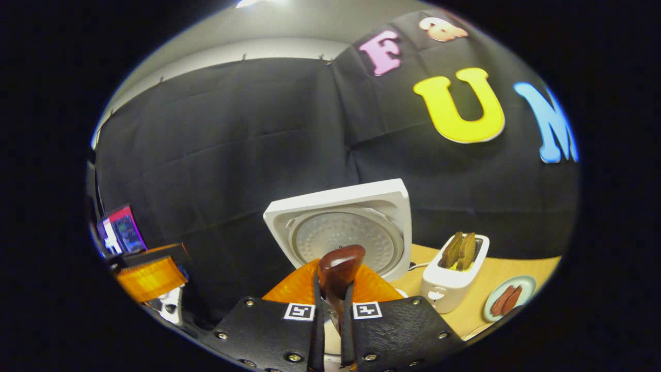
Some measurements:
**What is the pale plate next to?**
The pale plate is on the table next to the white toaster.

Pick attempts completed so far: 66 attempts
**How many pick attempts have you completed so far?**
I have completed 66 pick attempts so far.

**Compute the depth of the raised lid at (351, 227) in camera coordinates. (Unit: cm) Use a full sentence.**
The estimated depth of the raised lid at (351, 227) from the camera is 23.6 cm.

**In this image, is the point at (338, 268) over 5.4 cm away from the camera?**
yes

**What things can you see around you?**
I can see colourful letters on a black curtain, an open white lid, a white toaster, a plate with brown items on it, a wooden table and my gripper.

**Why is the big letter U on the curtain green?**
The big letter U isn't green, it is yellow.

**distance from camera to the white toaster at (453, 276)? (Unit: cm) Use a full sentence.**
The depth of the white toaster at (453, 276) is 21.9 cm.

